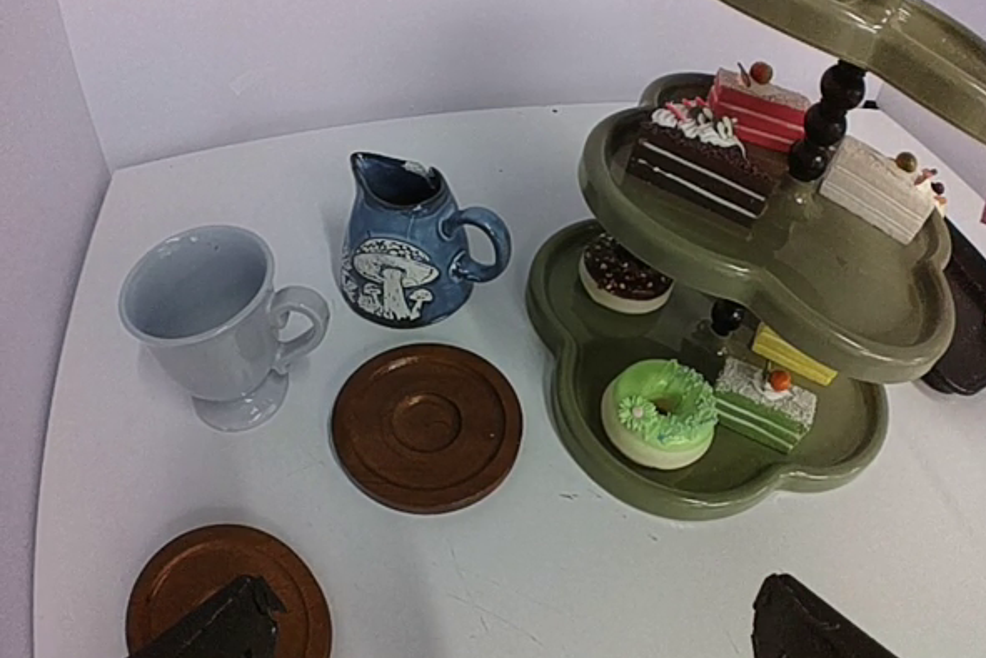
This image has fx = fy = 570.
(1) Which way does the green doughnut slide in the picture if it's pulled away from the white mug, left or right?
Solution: Right
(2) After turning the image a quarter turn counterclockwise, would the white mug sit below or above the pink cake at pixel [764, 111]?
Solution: Below
